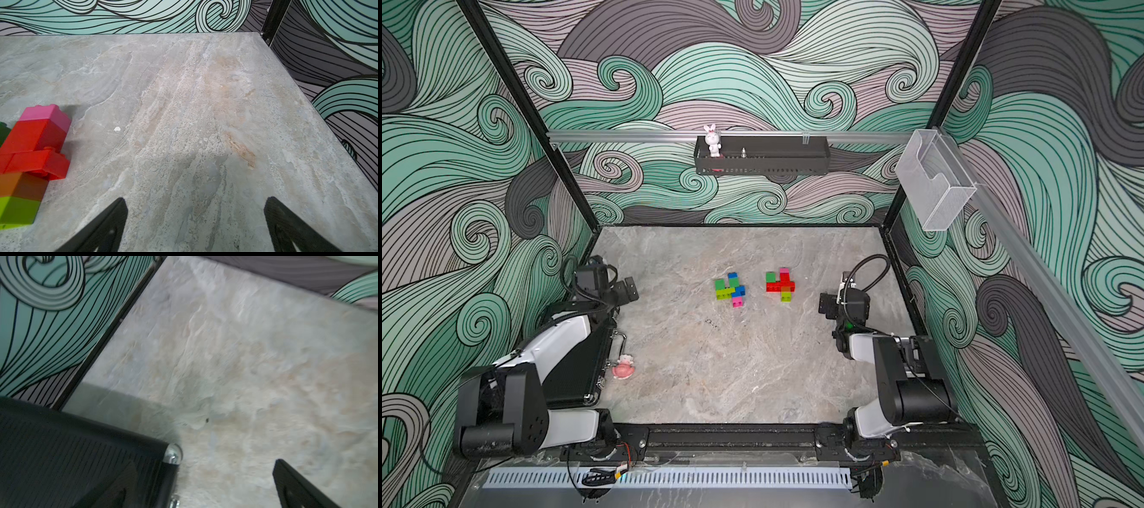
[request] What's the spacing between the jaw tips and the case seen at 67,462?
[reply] Approximately 13.4cm
